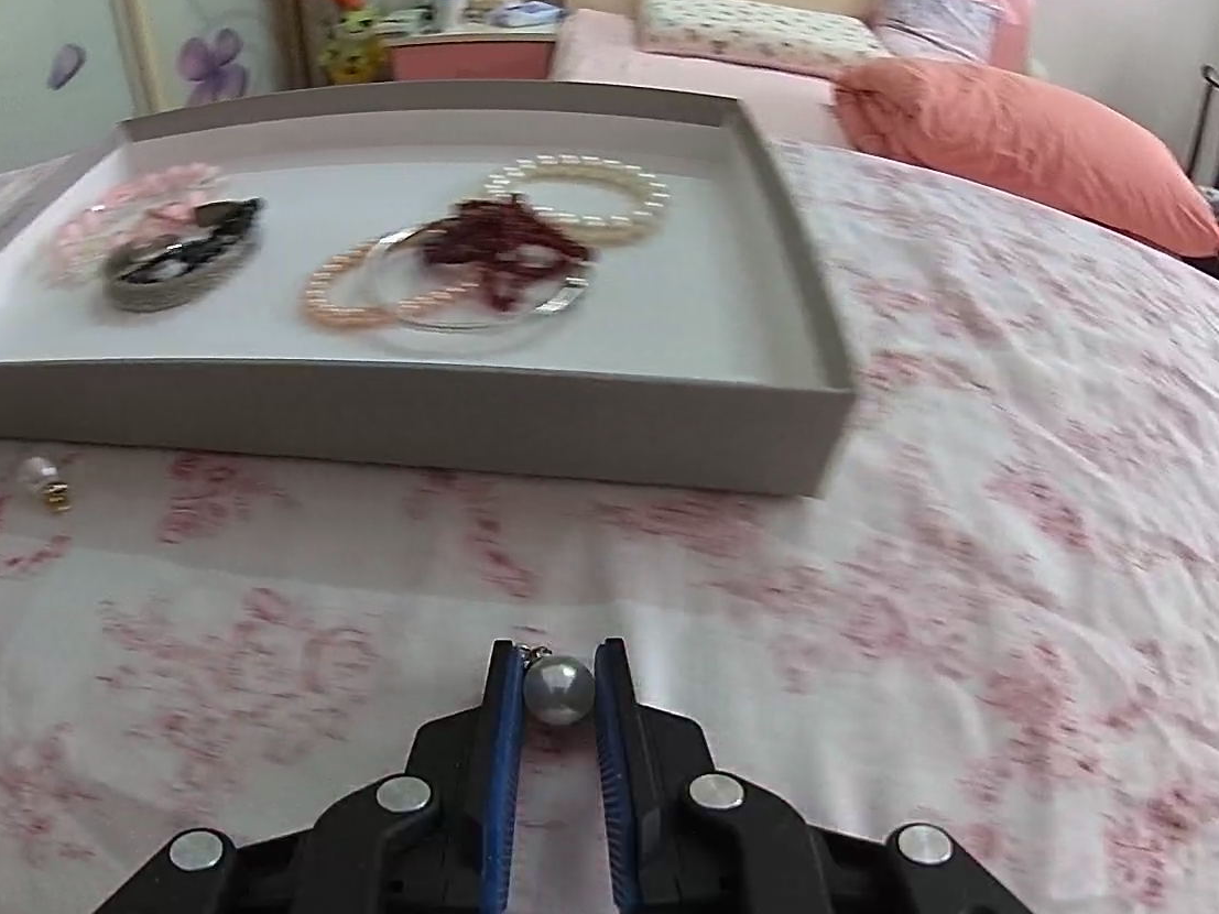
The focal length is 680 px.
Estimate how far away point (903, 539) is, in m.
0.15
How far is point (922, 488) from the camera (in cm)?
16.2
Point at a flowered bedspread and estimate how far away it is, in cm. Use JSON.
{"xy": [1089, 610], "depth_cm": 13.7}
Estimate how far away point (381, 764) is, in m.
0.12
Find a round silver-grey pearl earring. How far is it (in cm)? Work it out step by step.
Location: (557, 684)
Edge pixels: (558, 655), (558, 726)
Size in pixels = 726 - 655 = 71 px
Physical size ≈ 1.3 cm
Distance = focal length × physical size / size in pixels = 680 × 1.3 / 71 = 12.5 cm
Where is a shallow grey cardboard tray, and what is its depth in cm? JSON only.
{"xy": [428, 416], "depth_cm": 14.5}
